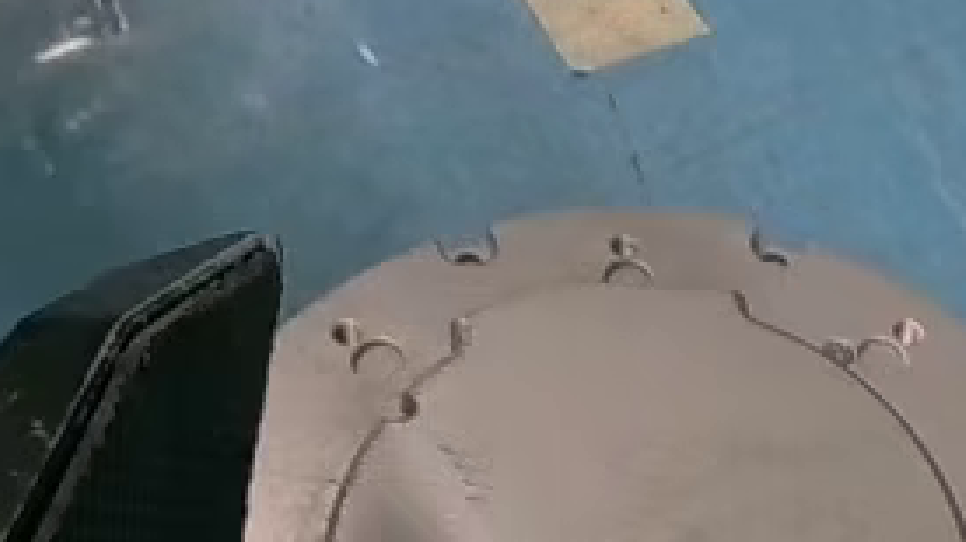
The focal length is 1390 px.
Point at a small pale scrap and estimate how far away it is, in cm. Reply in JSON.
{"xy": [614, 22], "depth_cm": 24.0}
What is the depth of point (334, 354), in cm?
13.8
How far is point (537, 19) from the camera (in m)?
0.24
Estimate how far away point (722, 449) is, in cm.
12.3
